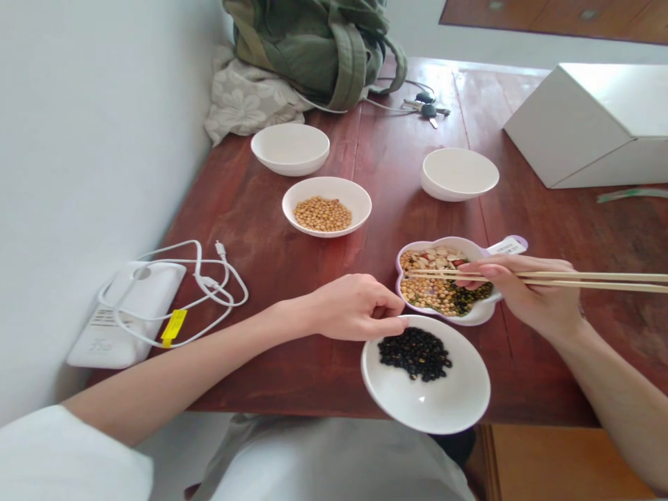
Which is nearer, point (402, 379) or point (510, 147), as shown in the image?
point (402, 379)

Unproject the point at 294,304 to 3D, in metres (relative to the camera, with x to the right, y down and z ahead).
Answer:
(-0.042, 0.078, 0.249)

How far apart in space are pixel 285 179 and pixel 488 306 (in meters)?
0.389

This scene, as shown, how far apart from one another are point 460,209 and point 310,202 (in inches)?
9.87

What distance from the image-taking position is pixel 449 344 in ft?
0.796

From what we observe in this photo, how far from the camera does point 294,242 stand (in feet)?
1.083

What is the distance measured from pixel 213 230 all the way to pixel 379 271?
0.852ft

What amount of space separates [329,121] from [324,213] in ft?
0.979

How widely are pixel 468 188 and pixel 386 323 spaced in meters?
0.278

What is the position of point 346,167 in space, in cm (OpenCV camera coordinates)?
(2.4, -19.7, 39.2)

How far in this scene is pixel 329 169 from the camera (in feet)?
1.286

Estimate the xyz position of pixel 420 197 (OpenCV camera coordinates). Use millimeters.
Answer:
(149, -120, 364)

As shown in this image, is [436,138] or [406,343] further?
[436,138]

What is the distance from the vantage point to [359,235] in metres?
0.334

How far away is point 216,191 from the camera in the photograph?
0.374 metres

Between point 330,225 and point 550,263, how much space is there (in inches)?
10.11

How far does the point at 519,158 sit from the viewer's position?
39.7 centimetres

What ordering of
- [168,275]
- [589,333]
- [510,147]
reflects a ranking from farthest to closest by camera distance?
[510,147]
[168,275]
[589,333]

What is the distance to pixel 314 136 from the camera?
0.340m

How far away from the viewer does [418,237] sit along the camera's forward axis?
33.2cm

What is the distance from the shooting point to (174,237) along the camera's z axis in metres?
0.347

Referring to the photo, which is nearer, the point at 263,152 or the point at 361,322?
the point at 361,322

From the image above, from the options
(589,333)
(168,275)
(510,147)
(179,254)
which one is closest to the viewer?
(589,333)
